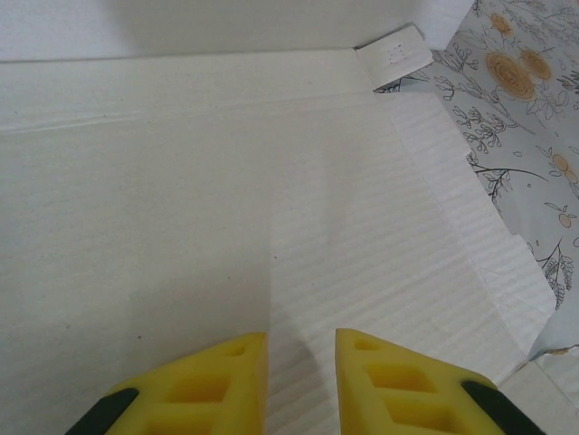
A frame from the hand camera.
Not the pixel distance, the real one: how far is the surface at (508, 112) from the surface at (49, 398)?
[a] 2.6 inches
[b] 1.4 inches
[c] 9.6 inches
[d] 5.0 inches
[c] 9.6 inches
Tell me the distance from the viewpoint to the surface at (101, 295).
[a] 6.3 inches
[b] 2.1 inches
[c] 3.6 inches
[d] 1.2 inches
[c] 3.6 inches
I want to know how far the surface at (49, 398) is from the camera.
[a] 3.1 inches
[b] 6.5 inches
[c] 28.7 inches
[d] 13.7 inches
[a] 3.1 inches
